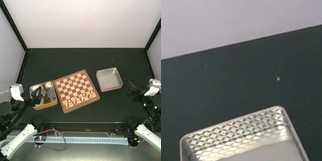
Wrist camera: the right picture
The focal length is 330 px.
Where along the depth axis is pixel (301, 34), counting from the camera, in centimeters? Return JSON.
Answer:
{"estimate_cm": 72.8}
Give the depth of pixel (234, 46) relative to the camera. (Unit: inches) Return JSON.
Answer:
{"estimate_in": 30.0}
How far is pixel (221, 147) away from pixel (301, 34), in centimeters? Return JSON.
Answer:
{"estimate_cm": 32.7}
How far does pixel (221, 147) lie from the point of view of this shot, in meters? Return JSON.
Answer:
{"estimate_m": 0.532}
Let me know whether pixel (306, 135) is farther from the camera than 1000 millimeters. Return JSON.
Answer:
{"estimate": false}
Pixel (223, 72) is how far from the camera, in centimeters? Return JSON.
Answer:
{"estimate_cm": 70.1}
